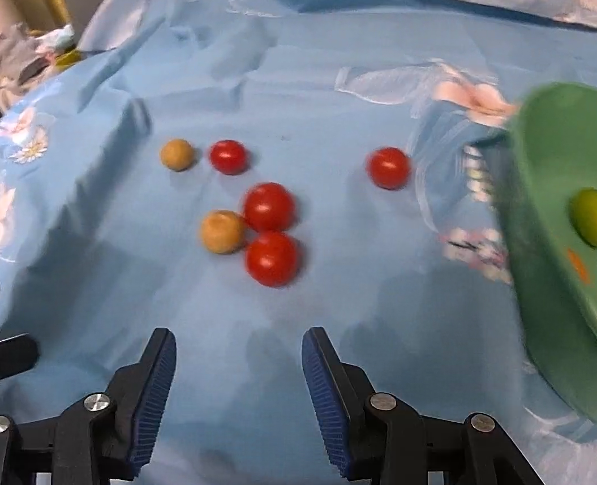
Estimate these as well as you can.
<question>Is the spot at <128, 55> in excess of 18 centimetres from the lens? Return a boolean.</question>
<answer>true</answer>
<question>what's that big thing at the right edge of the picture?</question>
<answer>it's a green bowl or basin, only partly in view.</answer>
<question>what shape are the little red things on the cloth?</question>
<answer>round, like small balls</answer>
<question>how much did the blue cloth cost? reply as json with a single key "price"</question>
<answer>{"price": "can't tell from the photo"}</answer>
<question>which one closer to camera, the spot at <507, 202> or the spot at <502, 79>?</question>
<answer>the spot at <507, 202></answer>
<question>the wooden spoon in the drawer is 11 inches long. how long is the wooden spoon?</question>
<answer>11 inches</answer>
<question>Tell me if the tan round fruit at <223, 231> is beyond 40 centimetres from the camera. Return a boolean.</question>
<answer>false</answer>
